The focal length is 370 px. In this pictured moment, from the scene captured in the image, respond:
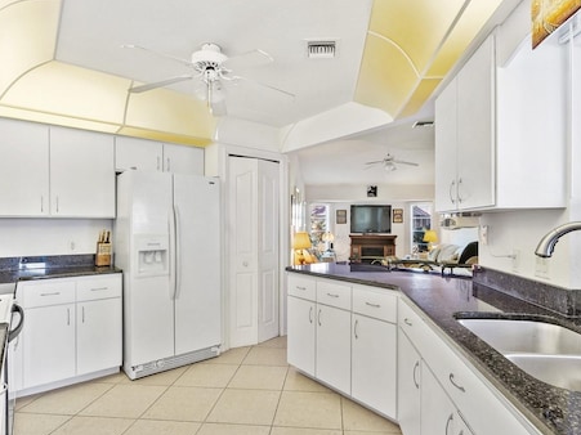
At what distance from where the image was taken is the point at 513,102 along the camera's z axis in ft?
5.63

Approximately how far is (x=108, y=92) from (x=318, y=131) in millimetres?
1967

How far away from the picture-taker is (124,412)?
2546 mm

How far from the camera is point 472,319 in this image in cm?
159

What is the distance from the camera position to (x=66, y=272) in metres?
3.14

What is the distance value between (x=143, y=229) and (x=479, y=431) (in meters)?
2.83

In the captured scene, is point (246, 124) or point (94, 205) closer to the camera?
point (94, 205)

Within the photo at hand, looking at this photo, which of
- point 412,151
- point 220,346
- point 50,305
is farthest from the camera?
point 412,151

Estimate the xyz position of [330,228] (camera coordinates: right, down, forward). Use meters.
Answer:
(1.16, 0.32, 10.41)

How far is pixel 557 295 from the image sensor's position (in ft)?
5.36

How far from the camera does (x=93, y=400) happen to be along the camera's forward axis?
8.95ft

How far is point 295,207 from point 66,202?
195 inches

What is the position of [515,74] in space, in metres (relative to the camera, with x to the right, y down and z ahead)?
(1.07, -0.68, 1.71)

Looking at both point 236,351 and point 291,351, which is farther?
point 236,351

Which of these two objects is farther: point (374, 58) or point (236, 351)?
point (236, 351)

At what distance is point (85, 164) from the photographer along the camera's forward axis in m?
3.32

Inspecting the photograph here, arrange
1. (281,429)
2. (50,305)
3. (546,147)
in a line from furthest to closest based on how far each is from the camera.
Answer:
1. (50,305)
2. (281,429)
3. (546,147)

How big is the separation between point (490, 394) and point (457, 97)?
67.1 inches

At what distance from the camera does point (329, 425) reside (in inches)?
92.6

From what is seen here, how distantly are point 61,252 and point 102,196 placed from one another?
667 mm

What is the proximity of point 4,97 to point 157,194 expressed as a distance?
4.12ft

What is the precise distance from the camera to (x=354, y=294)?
256 centimetres

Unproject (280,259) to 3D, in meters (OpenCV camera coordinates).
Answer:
(-0.11, 0.49, 4.28)
